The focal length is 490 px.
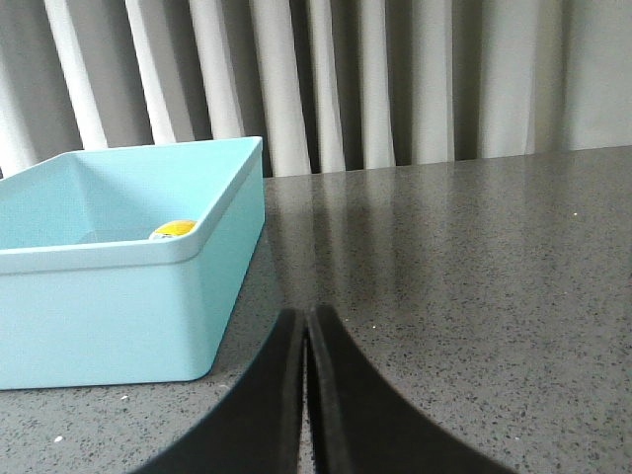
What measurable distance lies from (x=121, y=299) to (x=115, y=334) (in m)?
0.027

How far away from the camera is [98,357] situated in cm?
30.6

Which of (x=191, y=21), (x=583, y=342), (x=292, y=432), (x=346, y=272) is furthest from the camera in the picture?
(x=191, y=21)

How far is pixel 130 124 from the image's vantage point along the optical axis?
0.772 metres

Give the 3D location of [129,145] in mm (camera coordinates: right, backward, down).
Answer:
(-296, -777, -113)

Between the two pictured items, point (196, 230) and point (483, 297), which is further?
point (483, 297)

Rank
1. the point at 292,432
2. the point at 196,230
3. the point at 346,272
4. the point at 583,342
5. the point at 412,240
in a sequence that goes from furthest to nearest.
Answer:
the point at 412,240 > the point at 346,272 > the point at 583,342 > the point at 196,230 > the point at 292,432

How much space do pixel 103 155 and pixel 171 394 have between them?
35.0cm

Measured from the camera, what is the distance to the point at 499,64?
2.283ft

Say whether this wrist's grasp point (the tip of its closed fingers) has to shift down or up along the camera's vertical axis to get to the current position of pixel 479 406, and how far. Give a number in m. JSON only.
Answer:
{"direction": "down", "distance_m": 0.073}

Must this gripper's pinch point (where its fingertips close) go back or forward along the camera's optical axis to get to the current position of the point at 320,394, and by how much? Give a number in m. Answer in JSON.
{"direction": "back", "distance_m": 0.037}

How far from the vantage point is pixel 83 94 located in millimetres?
721

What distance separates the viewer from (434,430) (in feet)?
0.214

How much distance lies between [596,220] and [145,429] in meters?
0.449

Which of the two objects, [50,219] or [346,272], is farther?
[50,219]

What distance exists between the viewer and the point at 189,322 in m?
0.294

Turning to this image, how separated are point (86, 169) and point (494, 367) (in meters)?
0.484

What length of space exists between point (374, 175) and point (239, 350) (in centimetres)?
42.5

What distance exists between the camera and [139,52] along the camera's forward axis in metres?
0.702

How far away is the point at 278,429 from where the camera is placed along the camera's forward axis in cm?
6.6

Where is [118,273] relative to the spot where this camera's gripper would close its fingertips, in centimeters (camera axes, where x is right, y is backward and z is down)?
(-11.2, -16.2, -0.1)

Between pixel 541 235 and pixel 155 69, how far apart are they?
55.5cm

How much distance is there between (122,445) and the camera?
0.273m

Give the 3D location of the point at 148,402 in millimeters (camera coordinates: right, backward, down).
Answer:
(-104, -303, 114)

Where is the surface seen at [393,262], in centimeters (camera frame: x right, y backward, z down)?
(7.1, -44.9, 4.2)

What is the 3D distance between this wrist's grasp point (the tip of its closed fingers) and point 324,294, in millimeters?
291

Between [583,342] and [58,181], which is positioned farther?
[58,181]
